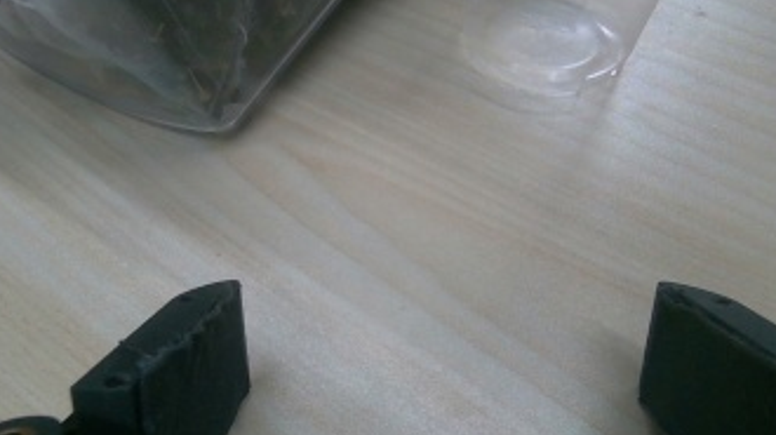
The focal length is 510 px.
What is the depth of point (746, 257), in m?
0.117
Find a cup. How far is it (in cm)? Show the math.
Pixel: (549, 43)
Edges: (464, 51), (631, 51)
Size in pixels = 631 - 464 = 167 px
Actual size ≈ 4.9 cm
Depth = focal length × actual size / size in pixels = 510 × 4.9 / 167 = 15.0 cm
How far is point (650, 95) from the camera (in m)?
0.141
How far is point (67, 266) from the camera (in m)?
0.115
